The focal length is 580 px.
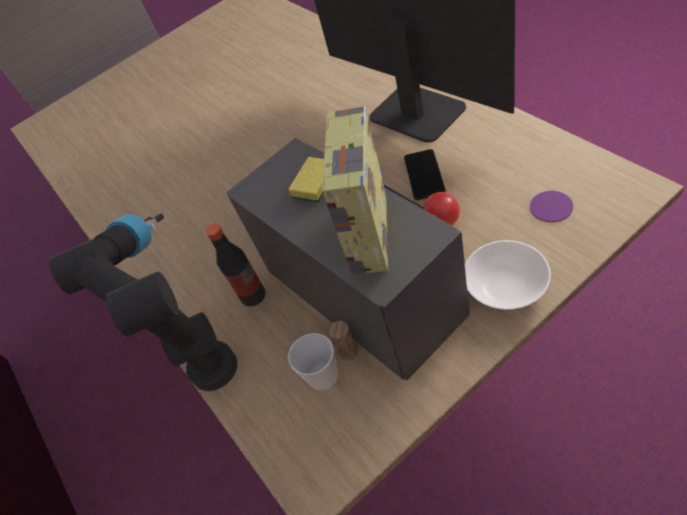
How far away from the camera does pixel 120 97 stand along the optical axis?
6.376 ft

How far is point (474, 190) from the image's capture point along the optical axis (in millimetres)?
1345

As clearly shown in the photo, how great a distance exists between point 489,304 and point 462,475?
698mm

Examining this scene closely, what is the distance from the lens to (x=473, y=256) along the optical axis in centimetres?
118.3

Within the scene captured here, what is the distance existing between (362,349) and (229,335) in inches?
11.73

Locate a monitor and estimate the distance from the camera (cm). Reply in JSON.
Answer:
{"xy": [428, 56], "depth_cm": 137.1}

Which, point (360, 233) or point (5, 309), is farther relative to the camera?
point (5, 309)

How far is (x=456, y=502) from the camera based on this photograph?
1.564 m

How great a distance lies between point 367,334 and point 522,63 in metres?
2.009

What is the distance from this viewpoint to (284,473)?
1039 mm

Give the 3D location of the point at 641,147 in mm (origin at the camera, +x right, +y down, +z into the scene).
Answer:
(1110, -412, 2173)

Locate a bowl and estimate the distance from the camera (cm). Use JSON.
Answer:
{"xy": [507, 275], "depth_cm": 118.3}

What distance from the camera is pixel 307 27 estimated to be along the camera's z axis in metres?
1.949

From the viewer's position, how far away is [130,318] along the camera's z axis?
0.887m

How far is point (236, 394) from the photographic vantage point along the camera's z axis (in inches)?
45.59

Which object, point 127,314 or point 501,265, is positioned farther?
point 501,265

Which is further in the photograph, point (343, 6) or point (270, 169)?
point (343, 6)

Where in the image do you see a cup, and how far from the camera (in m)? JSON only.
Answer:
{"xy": [314, 359], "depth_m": 1.143}

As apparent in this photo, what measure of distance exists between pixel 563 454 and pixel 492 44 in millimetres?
1082

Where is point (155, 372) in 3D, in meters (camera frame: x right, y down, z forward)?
(-0.660, 0.404, 2.039)

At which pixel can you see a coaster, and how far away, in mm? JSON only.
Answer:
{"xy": [551, 206], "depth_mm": 1264}
